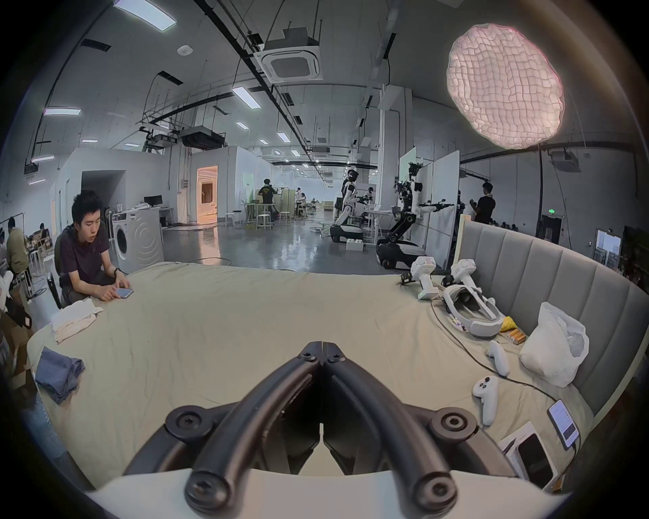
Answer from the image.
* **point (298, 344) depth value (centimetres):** 49
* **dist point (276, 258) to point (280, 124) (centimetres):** 576
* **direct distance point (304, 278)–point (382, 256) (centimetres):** 191
